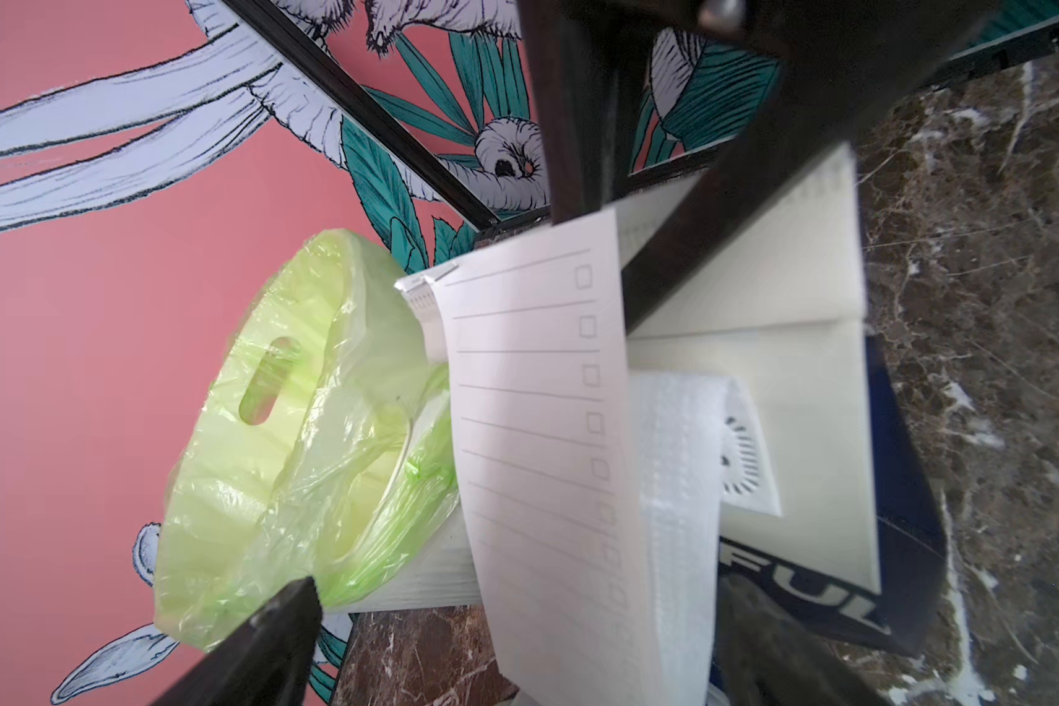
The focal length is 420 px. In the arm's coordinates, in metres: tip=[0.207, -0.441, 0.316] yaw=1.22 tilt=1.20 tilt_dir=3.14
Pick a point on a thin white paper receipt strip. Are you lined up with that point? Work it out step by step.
Thin white paper receipt strip: at (530, 307)
Going straight down, the gripper lands at: (801, 637)
Error right in the picture ≈ 0.026 m, after correcting for the viewing angle (in raw pixels, the point is left of the landing spot)
Error up in the picture ≈ 0.051 m
Picture right, in the arm's axes = (cos(yaw), sin(yaw)) = (cos(1.22), sin(1.22)) = (0.344, 0.939)
Picture up, in the arm's axes = (-sin(yaw), cos(yaw)) = (-0.939, 0.344)
Move = error right × picture right + error up × picture up = 0.026 × (0.344, 0.939) + 0.051 × (-0.939, 0.344) = (-0.039, 0.042) m
Goal = tip + move = (0.207, -0.441) + (-0.039, 0.042) = (0.168, -0.399) m
Length of the move = √((-0.039)² + 0.042²) = 0.057 m
Lined up (within 0.02 m)? 0.057 ≥ 0.02, so no
